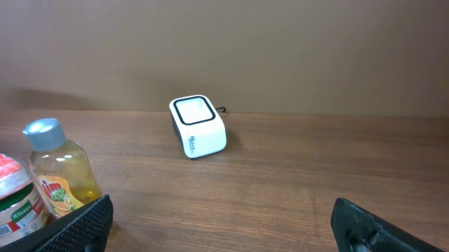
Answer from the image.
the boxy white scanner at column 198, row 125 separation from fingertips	351 mm
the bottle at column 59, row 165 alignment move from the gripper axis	175 mm left, 69 mm down
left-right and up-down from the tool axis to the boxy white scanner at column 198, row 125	47 mm left, 112 mm down
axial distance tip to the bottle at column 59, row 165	130 mm
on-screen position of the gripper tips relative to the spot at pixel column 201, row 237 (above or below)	above
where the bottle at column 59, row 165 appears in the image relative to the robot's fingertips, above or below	above
